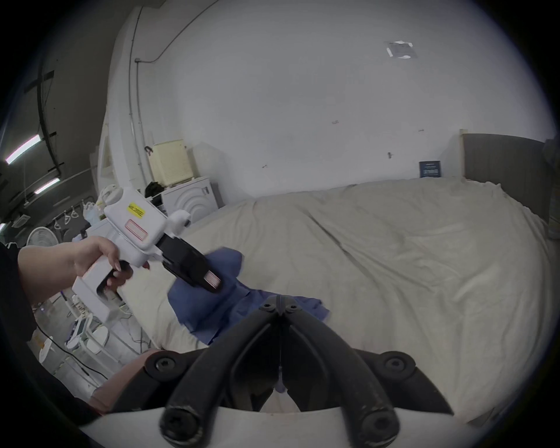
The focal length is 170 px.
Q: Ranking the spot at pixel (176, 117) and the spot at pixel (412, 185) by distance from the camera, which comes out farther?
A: spot at pixel (176, 117)
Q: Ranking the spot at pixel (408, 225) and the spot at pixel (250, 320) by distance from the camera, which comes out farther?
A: spot at pixel (408, 225)
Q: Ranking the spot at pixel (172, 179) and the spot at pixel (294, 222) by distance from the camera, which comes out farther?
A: spot at pixel (172, 179)
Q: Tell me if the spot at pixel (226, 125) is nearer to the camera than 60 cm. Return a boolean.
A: False
